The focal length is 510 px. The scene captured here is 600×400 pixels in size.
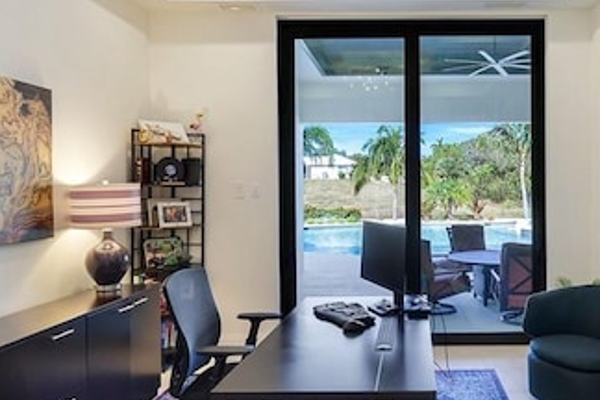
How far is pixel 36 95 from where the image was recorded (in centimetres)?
332

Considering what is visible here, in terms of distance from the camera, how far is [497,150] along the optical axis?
175 inches

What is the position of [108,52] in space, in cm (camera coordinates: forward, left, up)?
(416, 135, 110)

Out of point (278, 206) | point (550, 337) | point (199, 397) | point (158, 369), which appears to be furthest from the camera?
point (278, 206)

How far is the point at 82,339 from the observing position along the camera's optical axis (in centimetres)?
305

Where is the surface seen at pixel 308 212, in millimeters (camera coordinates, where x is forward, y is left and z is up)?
(4926, -128, -112)

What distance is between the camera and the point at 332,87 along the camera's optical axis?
16.0 ft

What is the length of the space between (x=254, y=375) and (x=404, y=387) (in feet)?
1.97

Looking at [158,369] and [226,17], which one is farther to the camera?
[226,17]

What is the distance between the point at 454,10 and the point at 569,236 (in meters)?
2.23

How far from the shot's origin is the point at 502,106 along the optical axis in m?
4.47

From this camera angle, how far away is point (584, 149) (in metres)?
4.09

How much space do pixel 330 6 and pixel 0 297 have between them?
3074mm

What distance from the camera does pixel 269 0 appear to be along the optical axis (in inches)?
168

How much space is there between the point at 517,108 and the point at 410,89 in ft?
3.37

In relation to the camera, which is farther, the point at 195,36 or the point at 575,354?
the point at 195,36

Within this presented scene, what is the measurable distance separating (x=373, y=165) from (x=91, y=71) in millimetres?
2303

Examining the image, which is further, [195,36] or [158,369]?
[195,36]

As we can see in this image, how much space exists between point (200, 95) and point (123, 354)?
7.63ft

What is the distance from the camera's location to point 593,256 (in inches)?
160

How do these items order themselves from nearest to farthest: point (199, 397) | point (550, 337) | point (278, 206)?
point (199, 397) → point (550, 337) → point (278, 206)

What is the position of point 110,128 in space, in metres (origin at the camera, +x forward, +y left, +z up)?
(4.17, 1.34, 0.53)

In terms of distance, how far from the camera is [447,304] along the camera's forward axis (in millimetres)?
4652
